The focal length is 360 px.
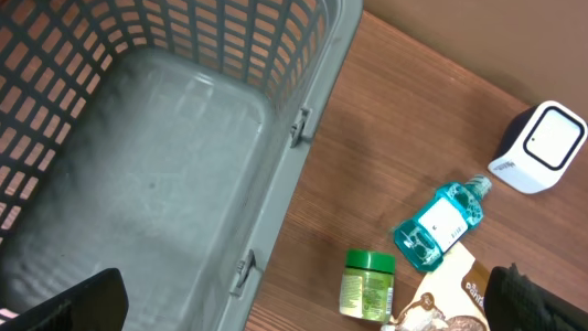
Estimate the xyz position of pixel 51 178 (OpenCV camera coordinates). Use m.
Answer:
(-0.312, 0.016, 0.470)

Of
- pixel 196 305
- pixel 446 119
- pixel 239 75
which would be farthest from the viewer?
pixel 446 119

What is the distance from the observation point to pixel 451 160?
1.868 ft

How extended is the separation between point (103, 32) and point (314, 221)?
0.373 metres

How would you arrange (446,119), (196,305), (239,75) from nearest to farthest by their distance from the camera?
(196,305), (239,75), (446,119)

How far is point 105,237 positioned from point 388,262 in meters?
0.361

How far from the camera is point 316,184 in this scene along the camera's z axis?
527mm

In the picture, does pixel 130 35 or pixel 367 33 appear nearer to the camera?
pixel 130 35

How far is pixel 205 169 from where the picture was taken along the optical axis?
501mm

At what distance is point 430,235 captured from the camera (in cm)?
49.6

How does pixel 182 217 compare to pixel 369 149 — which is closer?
pixel 182 217

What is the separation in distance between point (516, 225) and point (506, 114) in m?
0.193

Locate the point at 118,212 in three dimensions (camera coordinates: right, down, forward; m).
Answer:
(-0.227, 0.061, 0.473)

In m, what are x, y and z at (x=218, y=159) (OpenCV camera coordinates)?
(-0.104, -0.009, 0.507)

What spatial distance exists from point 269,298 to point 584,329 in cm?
45.2

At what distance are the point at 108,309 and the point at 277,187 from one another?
98mm

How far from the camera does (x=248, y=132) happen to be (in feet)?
1.713

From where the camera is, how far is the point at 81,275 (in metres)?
0.450

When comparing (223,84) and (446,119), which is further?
(446,119)

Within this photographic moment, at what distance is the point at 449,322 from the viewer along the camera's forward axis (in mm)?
505

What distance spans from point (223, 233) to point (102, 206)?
0.159m

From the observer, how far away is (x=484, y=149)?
1.912 feet

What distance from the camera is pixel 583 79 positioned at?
530 mm
